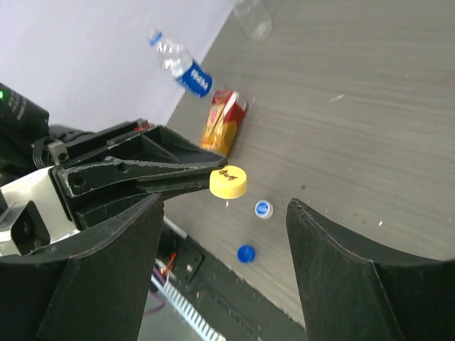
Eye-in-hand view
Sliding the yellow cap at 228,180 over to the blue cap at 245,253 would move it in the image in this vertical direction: down.
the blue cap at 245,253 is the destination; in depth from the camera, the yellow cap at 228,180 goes farther
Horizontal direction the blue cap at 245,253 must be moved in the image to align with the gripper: left.
